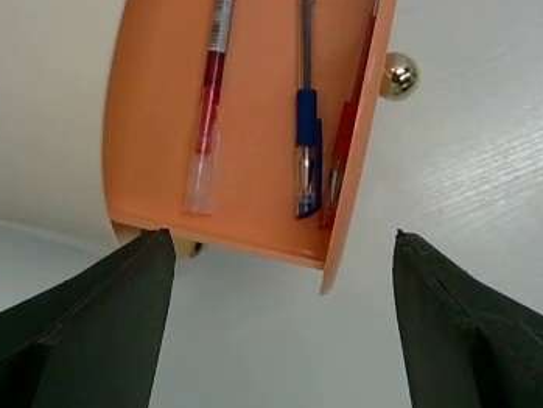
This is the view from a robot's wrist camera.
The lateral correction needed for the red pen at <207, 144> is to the left.
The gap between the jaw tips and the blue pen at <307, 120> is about 16.4 cm.
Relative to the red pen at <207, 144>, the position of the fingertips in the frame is lower.
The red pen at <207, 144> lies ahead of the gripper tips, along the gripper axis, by 12.8 cm.
